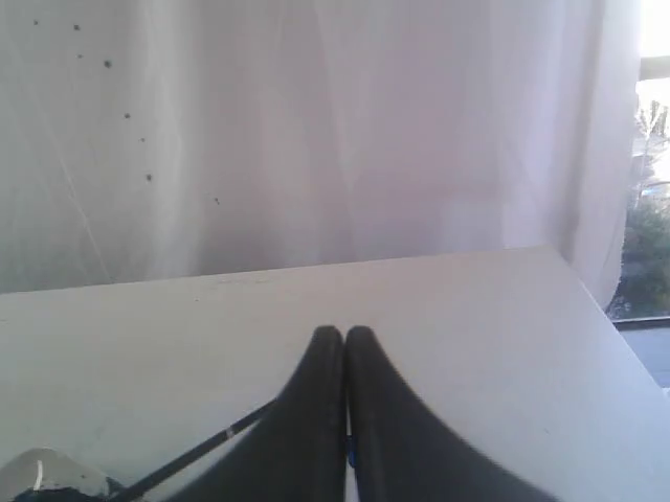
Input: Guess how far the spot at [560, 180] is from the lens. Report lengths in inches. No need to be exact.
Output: Around 32 inches.
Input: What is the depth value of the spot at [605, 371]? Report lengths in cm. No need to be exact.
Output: Around 53 centimeters.
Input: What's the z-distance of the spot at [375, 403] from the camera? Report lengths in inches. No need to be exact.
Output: Around 3 inches.
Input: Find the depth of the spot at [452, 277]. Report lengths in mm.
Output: Around 723 millimeters.
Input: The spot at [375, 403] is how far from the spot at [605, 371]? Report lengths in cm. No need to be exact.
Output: Around 54 centimeters.
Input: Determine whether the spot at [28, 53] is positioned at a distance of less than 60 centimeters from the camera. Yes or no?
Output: No.
